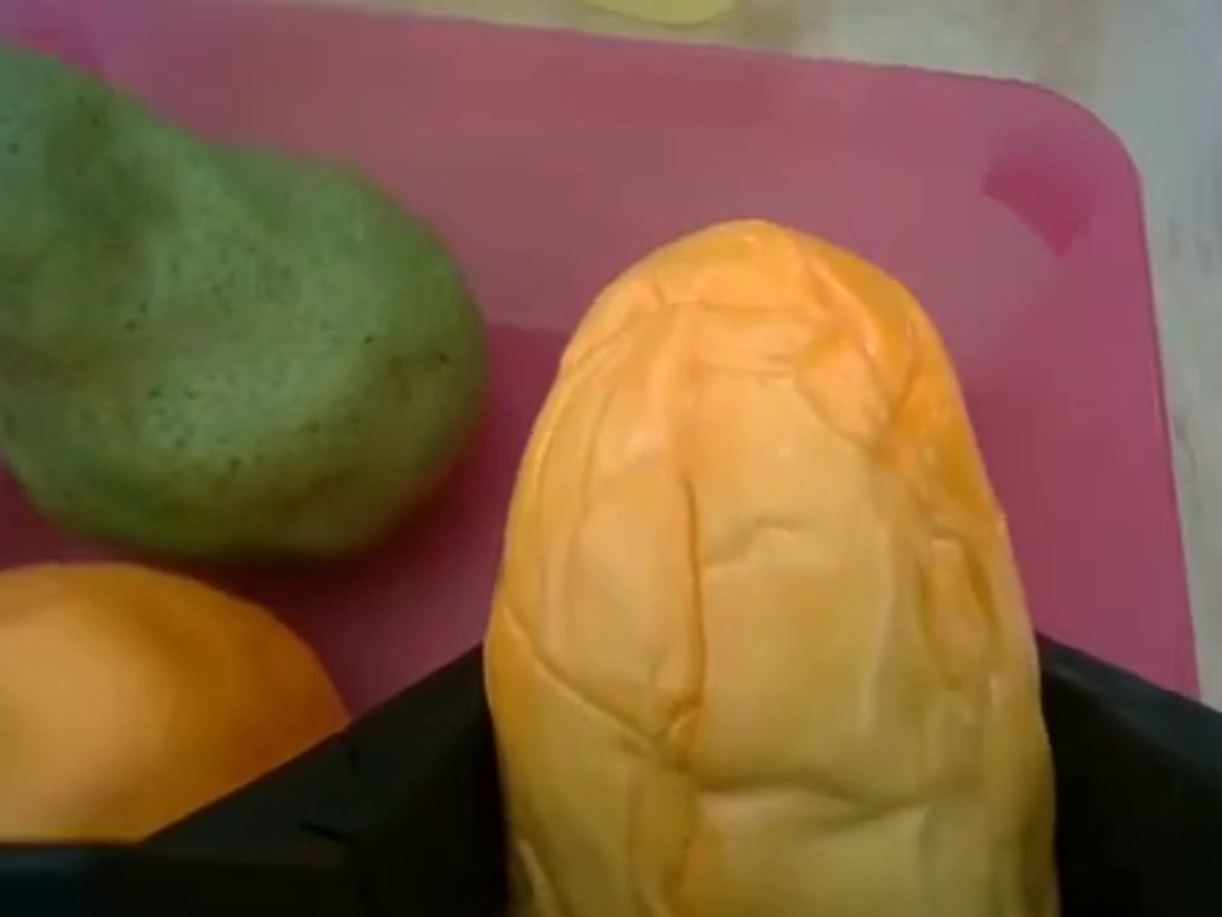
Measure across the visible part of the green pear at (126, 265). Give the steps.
Real size ≈ 5.9 cm
Edge pixels: (35, 503), (180, 127)
Apparent size = √((180 − 35)² + (503 − 127)²) = 403 px
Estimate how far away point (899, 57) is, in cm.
22.8
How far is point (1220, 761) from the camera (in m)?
0.066
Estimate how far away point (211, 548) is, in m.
0.132
